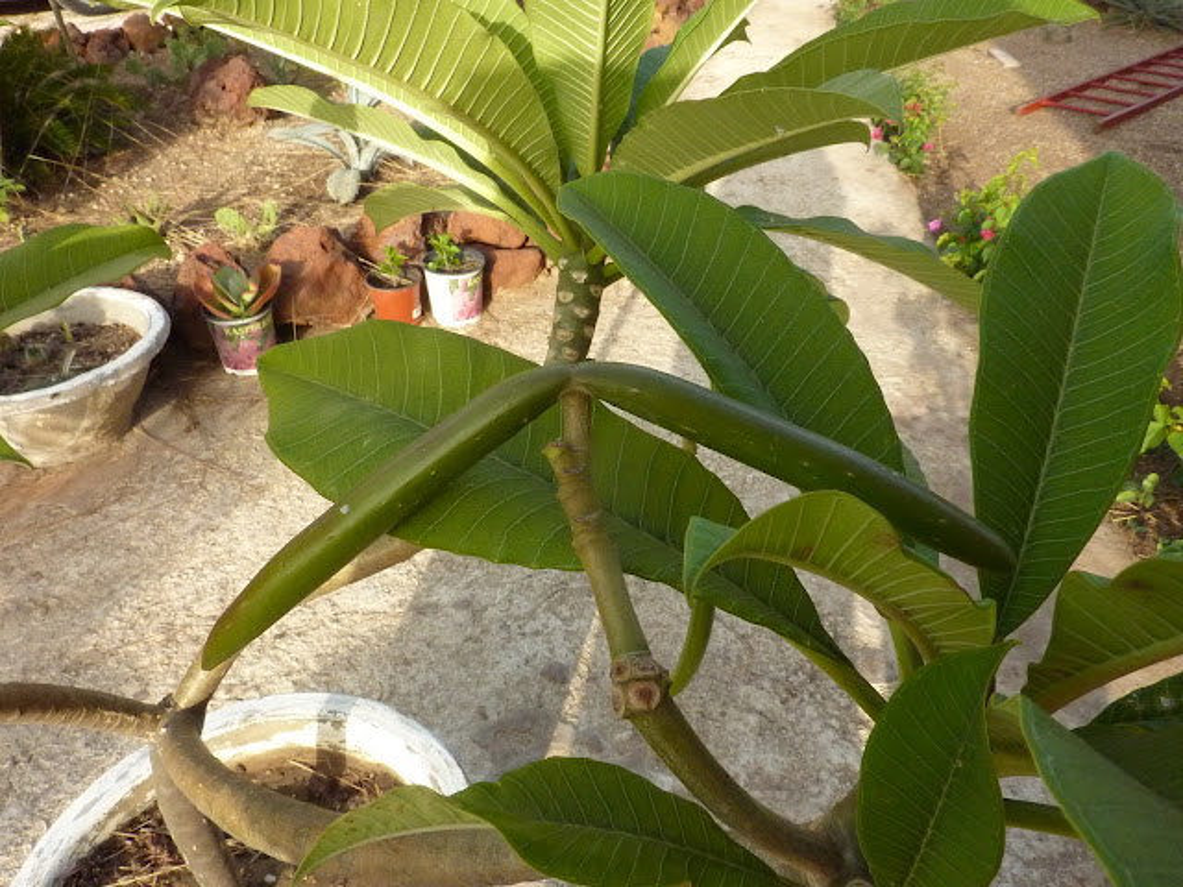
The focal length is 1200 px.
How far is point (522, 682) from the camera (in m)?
1.410
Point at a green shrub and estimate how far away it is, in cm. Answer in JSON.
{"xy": [982, 218], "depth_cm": 219.1}
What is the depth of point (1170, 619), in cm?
69.2
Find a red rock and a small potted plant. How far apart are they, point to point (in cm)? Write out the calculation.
Red rock: pixel (191, 292), depth ≈ 185.1 cm
Small potted plant: pixel (241, 315), depth ≈ 180.0 cm
Offset across the image ≈ 10.0 cm
Depth offset = 185.1 − 180.0 = 5.1 cm
Total distance = √(offset across the image² + depth offset²) = √(10.0² + 5.1²) = 11.2 cm
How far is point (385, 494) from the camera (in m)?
0.677
